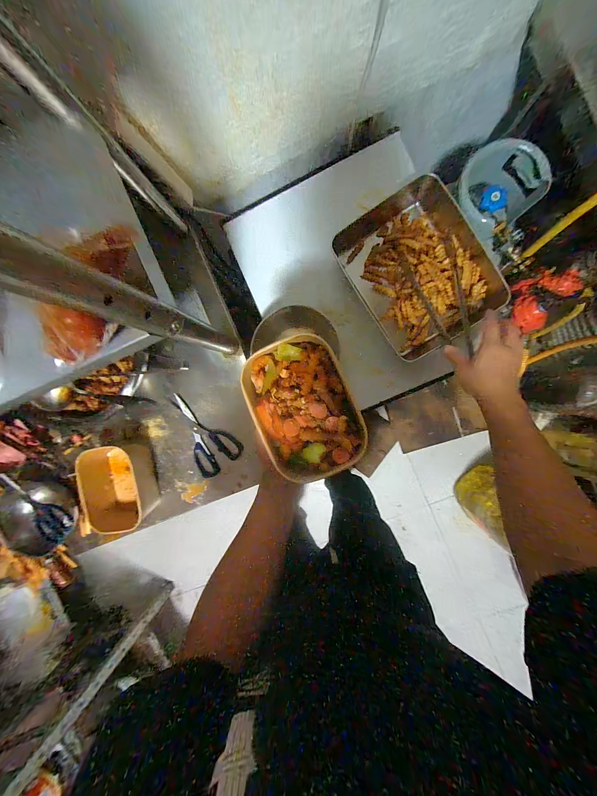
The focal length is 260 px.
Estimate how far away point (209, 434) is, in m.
0.572
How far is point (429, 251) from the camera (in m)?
0.546
